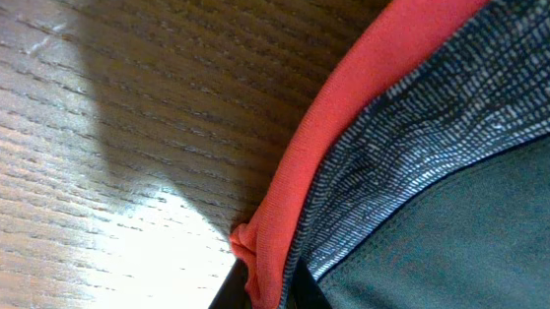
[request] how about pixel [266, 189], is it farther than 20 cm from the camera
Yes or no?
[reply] No.
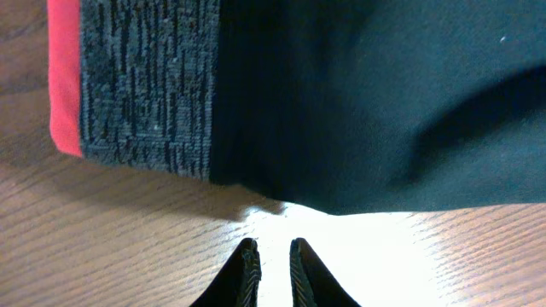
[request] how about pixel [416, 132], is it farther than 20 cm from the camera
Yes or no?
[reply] No.
